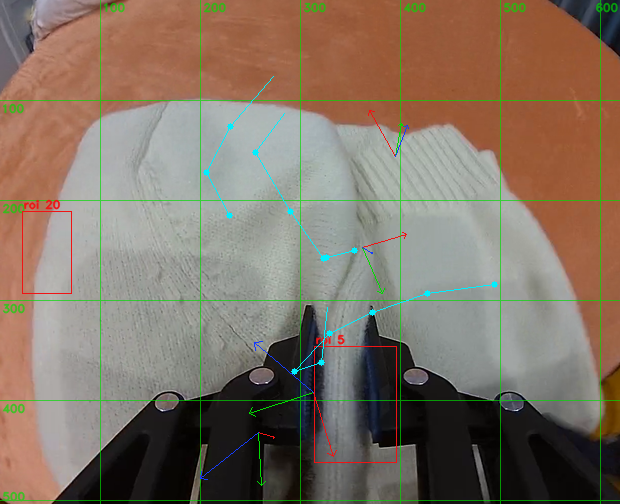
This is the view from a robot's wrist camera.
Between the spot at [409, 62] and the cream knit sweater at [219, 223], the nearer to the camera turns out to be the cream knit sweater at [219, 223].
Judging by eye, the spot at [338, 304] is 12.4 cm from the camera.
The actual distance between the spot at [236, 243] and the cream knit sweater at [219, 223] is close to 1.5 cm.
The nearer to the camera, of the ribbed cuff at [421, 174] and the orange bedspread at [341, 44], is the ribbed cuff.
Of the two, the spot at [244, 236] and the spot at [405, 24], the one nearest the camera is the spot at [244, 236].
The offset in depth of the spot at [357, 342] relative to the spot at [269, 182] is -5.1 cm.
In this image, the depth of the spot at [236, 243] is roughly 15.3 cm.
